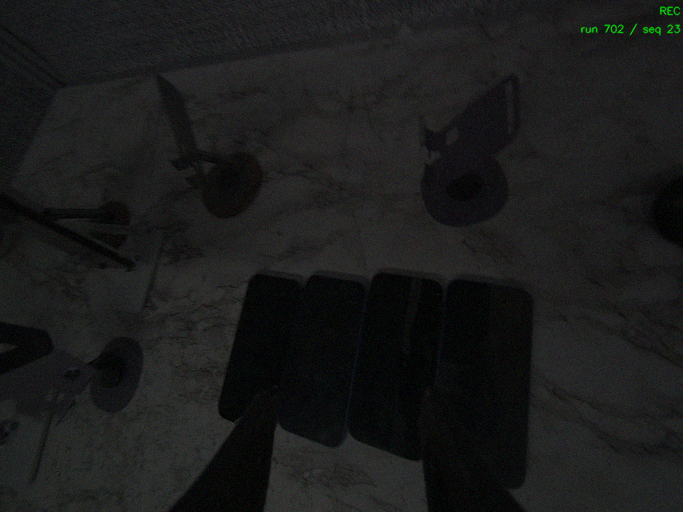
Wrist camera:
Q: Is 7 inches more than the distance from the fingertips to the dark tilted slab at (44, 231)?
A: no
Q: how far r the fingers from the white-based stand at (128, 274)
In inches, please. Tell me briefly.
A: About 16.7 inches from the white-based stand at (128, 274).
